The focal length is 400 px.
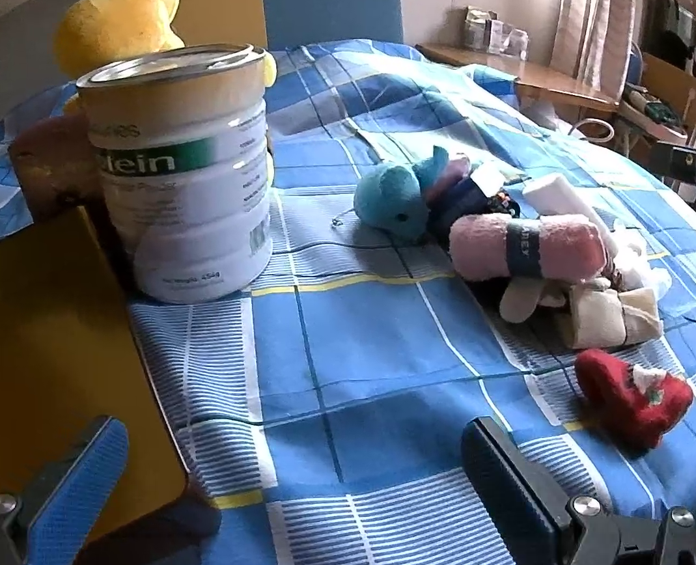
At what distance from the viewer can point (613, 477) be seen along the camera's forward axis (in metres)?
0.173

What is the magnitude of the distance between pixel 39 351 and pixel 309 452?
0.666 feet

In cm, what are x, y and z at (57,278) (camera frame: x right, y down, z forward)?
(-23.6, -0.6, 26.6)

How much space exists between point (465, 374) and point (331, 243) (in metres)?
0.156

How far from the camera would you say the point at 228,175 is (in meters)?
0.229

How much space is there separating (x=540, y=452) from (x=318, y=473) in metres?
0.121

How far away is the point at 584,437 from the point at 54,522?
0.841 feet

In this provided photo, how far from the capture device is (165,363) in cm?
22.0

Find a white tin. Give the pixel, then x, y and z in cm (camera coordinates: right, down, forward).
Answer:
[183,172], at (-9.2, -6.4, 20.8)

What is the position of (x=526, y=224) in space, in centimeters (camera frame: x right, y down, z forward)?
(13.2, -4.3, 27.2)

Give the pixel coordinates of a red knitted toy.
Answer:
(633,399)

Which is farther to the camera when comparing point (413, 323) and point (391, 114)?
point (391, 114)

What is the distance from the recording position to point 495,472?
0.293 feet

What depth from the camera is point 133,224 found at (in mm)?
228

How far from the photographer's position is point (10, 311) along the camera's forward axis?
0.242 metres

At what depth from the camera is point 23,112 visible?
545 millimetres

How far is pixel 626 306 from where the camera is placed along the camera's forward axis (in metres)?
0.271

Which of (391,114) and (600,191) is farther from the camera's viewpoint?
(391,114)

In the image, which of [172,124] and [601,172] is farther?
[601,172]
